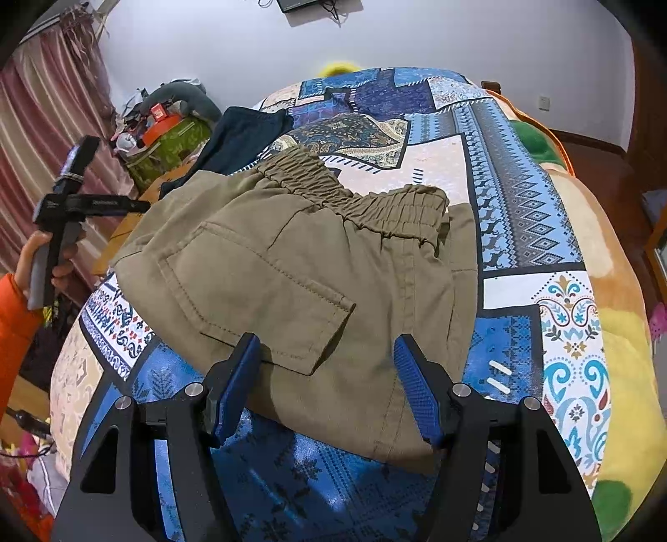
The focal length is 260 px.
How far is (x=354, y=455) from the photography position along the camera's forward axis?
0.10 m

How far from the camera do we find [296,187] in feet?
0.62

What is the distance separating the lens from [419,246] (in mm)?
158

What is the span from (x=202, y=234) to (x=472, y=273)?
0.597ft

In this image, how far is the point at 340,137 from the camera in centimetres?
36.1

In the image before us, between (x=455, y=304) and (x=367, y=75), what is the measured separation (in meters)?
0.75

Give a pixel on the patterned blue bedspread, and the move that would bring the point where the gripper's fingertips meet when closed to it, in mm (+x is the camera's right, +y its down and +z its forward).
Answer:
(521, 225), offset (151, -76, 27)

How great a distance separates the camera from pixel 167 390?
4.29 inches

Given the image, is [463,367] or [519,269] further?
[519,269]

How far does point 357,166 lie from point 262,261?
0.25m

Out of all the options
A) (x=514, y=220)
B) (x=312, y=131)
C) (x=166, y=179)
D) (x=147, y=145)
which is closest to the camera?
(x=514, y=220)

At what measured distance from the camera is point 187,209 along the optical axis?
170 millimetres

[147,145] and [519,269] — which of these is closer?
[519,269]

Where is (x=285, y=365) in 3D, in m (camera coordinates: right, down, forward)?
(-0.019, 0.041, 0.115)

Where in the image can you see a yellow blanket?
[625,375]

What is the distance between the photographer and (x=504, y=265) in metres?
0.15

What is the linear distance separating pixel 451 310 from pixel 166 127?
177.9 cm

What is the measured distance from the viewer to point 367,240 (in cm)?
16.2

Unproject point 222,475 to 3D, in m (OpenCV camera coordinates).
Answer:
(-0.051, 0.098, 0.092)
